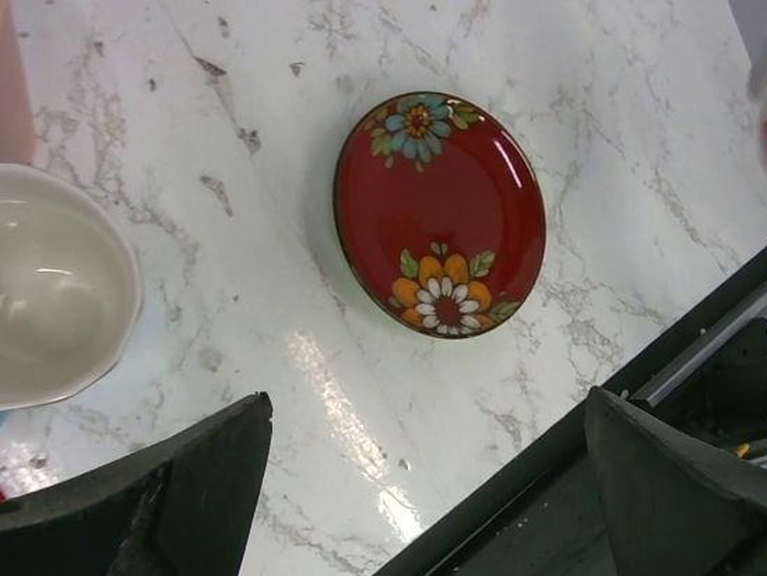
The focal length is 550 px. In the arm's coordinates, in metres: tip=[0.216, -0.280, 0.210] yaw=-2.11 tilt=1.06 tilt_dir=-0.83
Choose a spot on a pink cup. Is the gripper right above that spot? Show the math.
Pink cup: at (7, 139)
Where the gripper would land: (281, 403)
Error right in the picture ≈ -0.129 m
Error up in the picture ≈ 0.113 m
Picture right, in the arm's axes = (cos(yaw), sin(yaw)) = (cos(-2.11), sin(-2.11)) = (-0.513, -0.858)
Picture up, in the arm's axes = (-sin(yaw), cos(yaw)) = (0.858, -0.513)
Move = error right · picture right + error up · picture up = -0.129 · (-0.513, -0.858) + 0.113 · (0.858, -0.513) = (0.163, 0.053) m
Goal = tip + move = (0.216, -0.280) + (0.163, 0.053) = (0.379, -0.227) m
Length of the move = √(0.163² + 0.053²) = 0.171 m
Lined up (within 0.02 m)? 0.171 ≥ 0.02, so no
